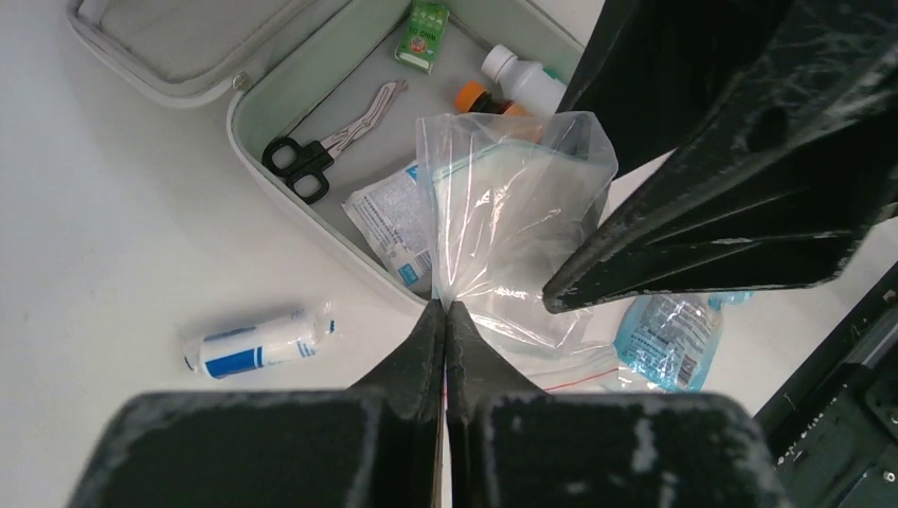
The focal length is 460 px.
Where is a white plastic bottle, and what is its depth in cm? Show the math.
Pixel: (532, 89)
Edge pixels: (511, 99), (535, 61)
Size in pixels = sqrt((535 - 511)^2 + (99 - 61)^2) = 45 px
Real size: about 3.8 cm
Depth = focal length * real size / size in pixels = 460 * 3.8 / 45 = 38.8 cm
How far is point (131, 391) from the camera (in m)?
0.346
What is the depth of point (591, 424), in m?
0.033
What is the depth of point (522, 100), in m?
0.395
